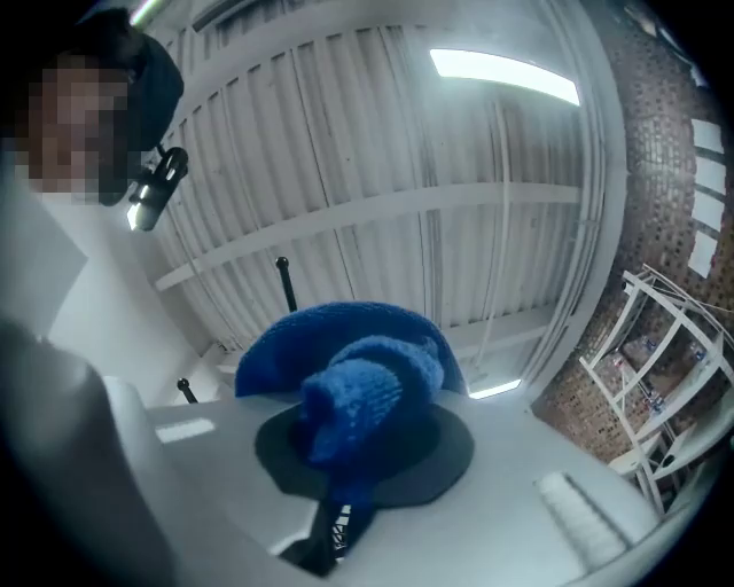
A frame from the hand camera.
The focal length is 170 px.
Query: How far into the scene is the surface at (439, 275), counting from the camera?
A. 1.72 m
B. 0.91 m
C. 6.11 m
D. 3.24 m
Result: A. 1.72 m
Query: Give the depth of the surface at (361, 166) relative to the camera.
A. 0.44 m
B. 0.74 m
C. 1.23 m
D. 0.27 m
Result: C. 1.23 m
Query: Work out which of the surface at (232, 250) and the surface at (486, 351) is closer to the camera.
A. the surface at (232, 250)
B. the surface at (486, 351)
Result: A. the surface at (232, 250)
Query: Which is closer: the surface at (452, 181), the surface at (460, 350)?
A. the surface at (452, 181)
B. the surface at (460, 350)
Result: A. the surface at (452, 181)
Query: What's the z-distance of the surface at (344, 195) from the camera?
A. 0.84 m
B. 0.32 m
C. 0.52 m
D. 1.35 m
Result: D. 1.35 m
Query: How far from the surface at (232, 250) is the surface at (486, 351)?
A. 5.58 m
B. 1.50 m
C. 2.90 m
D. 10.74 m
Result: C. 2.90 m
